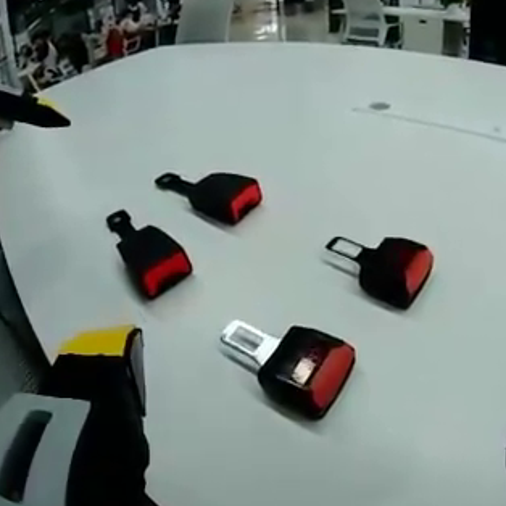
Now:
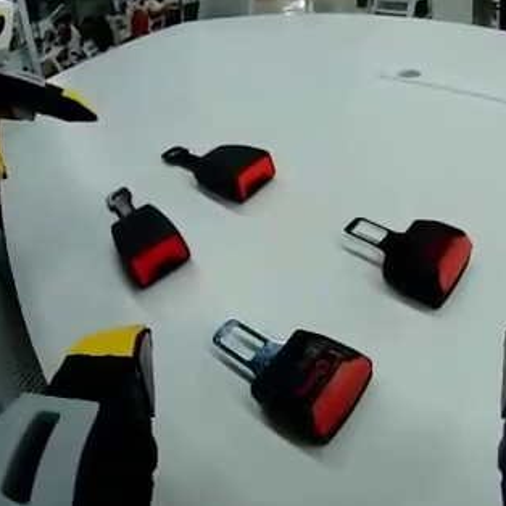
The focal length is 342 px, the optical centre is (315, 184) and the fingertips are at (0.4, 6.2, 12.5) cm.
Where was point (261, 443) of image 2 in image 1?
[266, 422]
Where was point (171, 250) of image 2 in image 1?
[176, 266]
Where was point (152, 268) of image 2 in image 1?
[159, 281]
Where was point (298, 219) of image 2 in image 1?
[284, 239]
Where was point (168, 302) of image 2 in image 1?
[174, 310]
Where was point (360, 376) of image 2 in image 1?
[346, 361]
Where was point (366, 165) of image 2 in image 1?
[341, 191]
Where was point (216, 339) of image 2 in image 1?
[223, 338]
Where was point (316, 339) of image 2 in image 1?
[309, 332]
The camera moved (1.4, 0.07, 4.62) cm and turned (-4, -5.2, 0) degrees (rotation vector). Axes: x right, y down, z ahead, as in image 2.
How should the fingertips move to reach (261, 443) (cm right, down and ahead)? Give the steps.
Same point in image 1: (266, 422)
Lens distortion: too large to triangulate
Depth ≈ 13.7 cm
Right of the camera ≈ -2.8 cm
Down from the camera ≈ 13.4 cm
From the fingertips = (right, down, depth) - fingertips = (-2.8, 13.4, 13.7) - (0.4, 6.2, 12.5) = (-3.2, 7.2, 1.2) cm
Between the fingers? no
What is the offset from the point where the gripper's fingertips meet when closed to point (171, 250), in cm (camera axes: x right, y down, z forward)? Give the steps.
Same point in image 1: (176, 266)
Lens distortion: noticeable, but triangulation still works here
Without the rotation = (176, 266) rotated by (4, 5.2, 0) degrees = (213, 239)
Disparity in x = 213 - 171 = 42 px
Pixels from centre = 213 - 315 = -102 px
Depth = (focal length * move right - pixels from centre * move ahead) / disparity = (342 * 1.4 - (-102) * 4.62) / 42 = (478.8 - (-471.24)) / 42 = 950.04 / 42 = 22.6 cm
Right of the camera ≈ -10.3 cm
Down from the camera ≈ 4.8 cm
From the fingertips = (right, down, depth) - fingertips = (-10.3, 4.8, 22.6) - (0.4, 6.2, 12.5) = (-10.7, -1.4, 10.1) cm
Between the fingers? no
